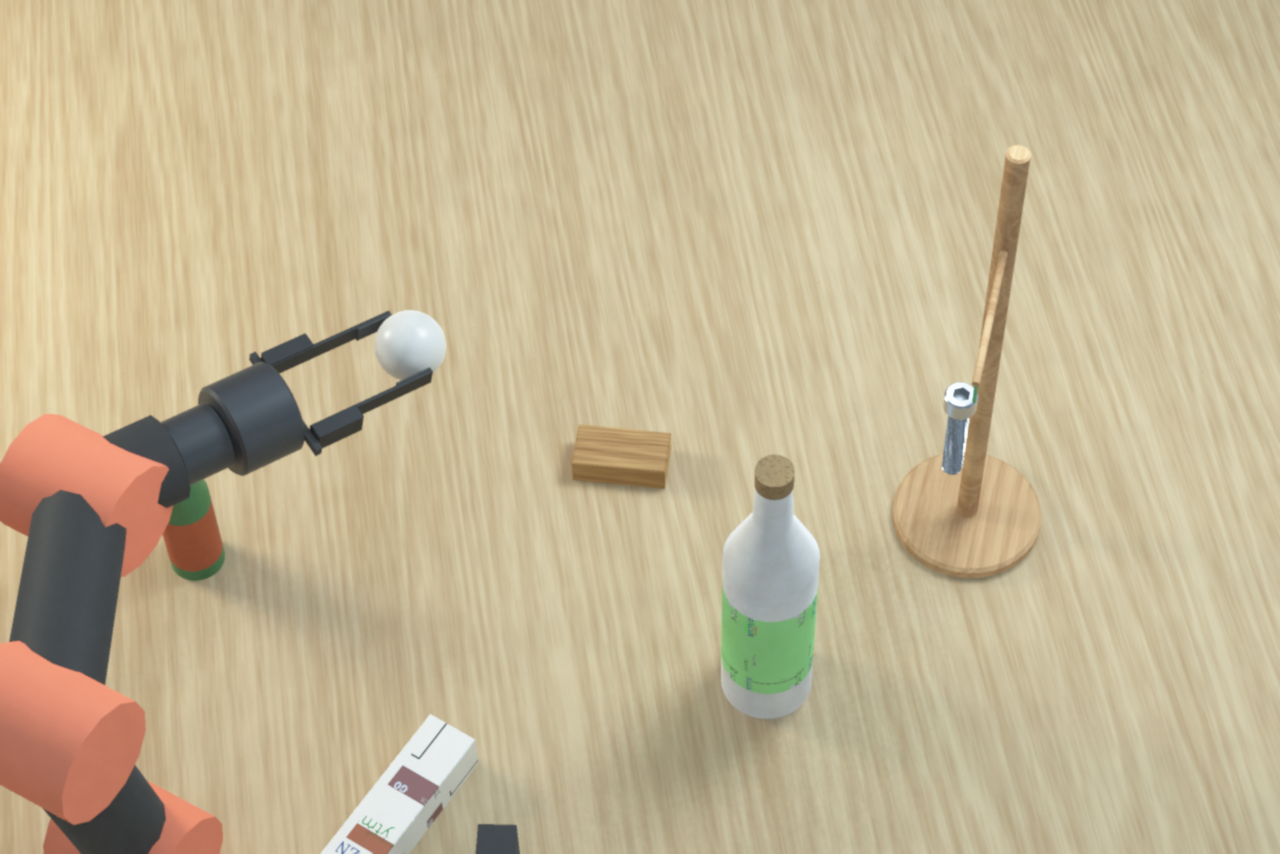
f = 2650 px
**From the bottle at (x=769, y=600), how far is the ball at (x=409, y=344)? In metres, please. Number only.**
0.35

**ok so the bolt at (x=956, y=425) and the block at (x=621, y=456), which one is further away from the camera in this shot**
block

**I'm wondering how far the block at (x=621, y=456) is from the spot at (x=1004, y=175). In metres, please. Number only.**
0.52

